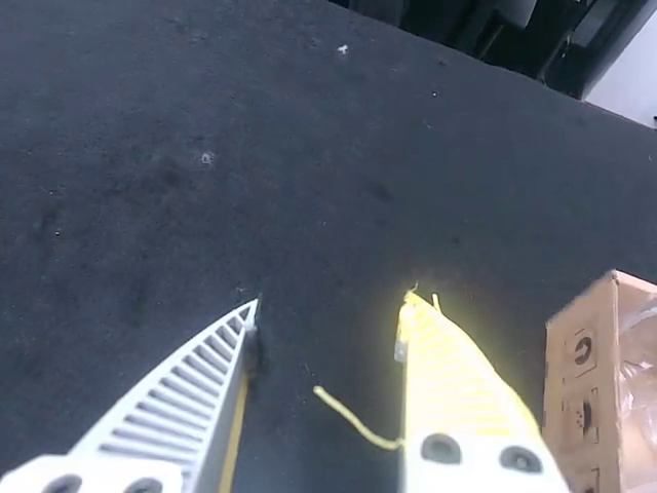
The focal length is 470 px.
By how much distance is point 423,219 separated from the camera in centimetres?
27.5

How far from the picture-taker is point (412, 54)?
37.4 cm

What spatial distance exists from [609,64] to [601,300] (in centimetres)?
165.4

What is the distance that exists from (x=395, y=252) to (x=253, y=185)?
0.089 metres

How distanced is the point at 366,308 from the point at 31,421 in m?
0.149

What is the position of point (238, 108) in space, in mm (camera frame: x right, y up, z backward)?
(-50, 86, -303)

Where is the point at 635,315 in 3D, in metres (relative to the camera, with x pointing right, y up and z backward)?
(0.142, -0.033, -0.208)

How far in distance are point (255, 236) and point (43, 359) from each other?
109mm

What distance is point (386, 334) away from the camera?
0.227 metres

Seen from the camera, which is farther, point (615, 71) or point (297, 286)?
point (615, 71)

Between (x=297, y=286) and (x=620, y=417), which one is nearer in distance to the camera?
(x=620, y=417)

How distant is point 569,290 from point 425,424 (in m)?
0.217

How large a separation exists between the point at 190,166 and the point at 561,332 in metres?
0.215

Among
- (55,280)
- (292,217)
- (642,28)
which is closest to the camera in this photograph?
(55,280)

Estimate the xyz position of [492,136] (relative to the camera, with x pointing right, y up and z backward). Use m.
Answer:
(0.125, 0.075, -0.333)

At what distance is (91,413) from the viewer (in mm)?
184

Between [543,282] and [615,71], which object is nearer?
[543,282]

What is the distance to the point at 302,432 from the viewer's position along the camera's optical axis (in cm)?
19.4

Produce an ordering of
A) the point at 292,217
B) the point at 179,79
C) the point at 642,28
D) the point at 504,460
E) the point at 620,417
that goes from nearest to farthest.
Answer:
the point at 504,460
the point at 620,417
the point at 292,217
the point at 179,79
the point at 642,28

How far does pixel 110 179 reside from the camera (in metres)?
0.252

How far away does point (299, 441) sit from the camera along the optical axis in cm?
19.2

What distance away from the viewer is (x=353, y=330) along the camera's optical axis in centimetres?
22.5

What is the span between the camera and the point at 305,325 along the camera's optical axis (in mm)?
222
